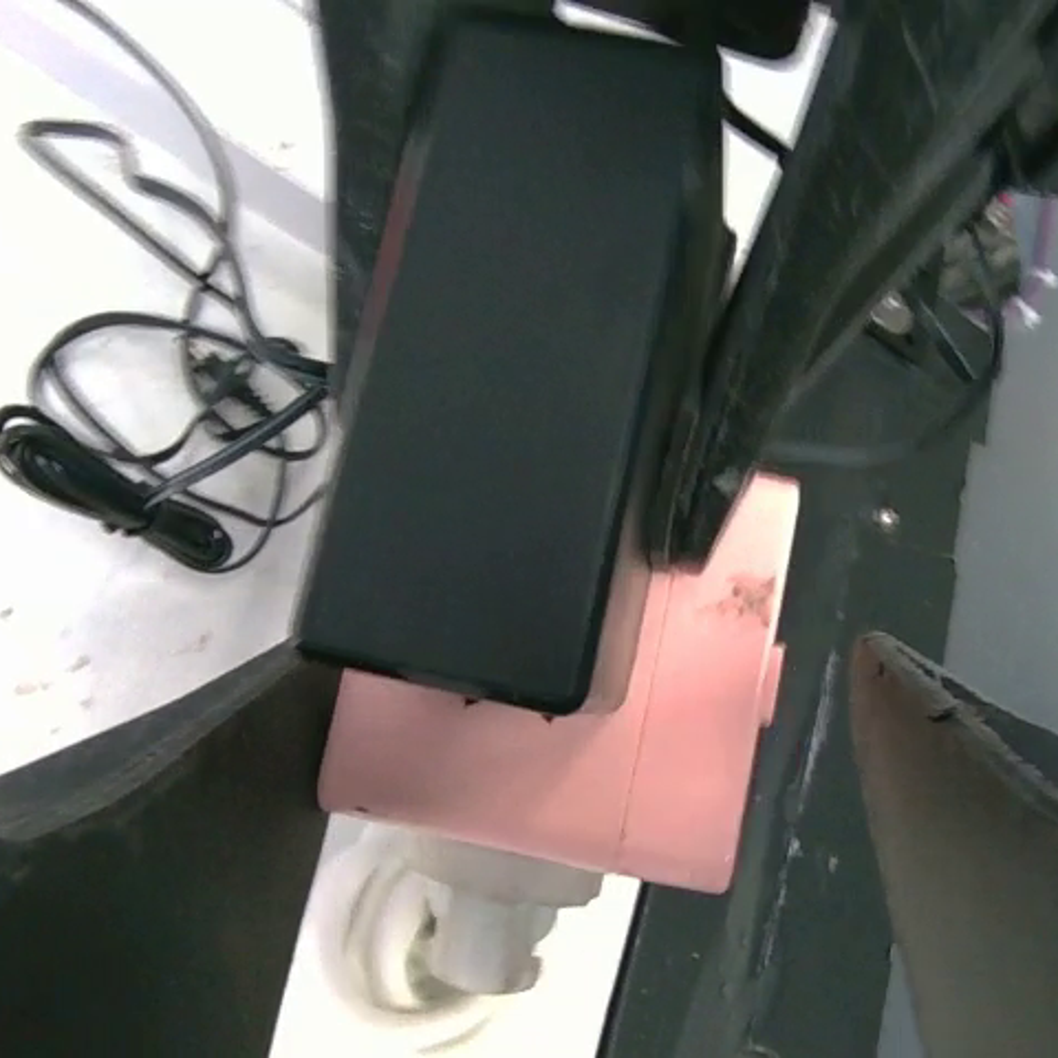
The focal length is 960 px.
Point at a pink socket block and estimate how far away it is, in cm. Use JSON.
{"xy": [600, 792], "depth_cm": 12.8}
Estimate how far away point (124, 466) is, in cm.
27.5
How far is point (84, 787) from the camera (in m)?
0.085
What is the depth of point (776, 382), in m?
0.109
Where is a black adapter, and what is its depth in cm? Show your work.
Position in the image: (543, 303)
Opposite edges: (361, 318), (689, 396)
Span in the image = sqrt((689 - 361)^2 + (396 - 318)^2) = 337 px
True span ≈ 3.6 cm
Depth = focal length * true span / span in the image = 960 * 3.6 / 337 = 10.3 cm
